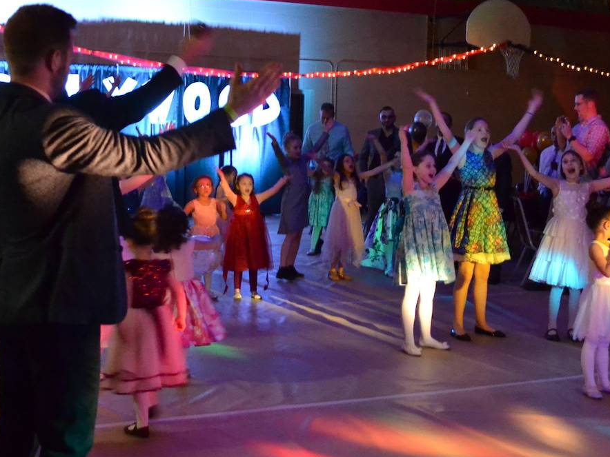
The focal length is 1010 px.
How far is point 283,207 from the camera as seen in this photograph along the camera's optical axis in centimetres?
951

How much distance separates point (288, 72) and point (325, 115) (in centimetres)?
374

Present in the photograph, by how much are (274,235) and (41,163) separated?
10.5 meters

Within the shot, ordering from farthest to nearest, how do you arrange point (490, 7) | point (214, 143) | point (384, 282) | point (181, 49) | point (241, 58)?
point (241, 58), point (490, 7), point (384, 282), point (181, 49), point (214, 143)

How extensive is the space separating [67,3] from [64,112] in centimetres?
1111

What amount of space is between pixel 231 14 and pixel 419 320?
807 centimetres

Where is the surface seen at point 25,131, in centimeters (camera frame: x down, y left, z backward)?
(-25, 71, -253)

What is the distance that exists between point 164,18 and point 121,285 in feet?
37.1

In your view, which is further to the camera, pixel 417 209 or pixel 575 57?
pixel 575 57

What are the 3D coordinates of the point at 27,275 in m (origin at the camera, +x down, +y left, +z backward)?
(0.12, 0.72, -2.62)

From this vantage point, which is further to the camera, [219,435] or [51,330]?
[219,435]

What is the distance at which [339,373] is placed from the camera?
5.86m

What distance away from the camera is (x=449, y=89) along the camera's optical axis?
15.7m

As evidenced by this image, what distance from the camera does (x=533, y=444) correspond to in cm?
460

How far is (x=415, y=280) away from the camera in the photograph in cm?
644

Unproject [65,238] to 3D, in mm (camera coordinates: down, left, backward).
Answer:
(25, 621, -2610)

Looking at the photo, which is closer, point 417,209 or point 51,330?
point 51,330

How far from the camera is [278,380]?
222 inches

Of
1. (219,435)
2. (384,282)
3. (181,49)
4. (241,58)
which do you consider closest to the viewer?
(181,49)

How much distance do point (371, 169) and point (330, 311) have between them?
7.90ft

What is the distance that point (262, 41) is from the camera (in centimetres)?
1425

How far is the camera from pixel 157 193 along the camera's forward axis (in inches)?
317

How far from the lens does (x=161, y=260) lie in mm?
4613
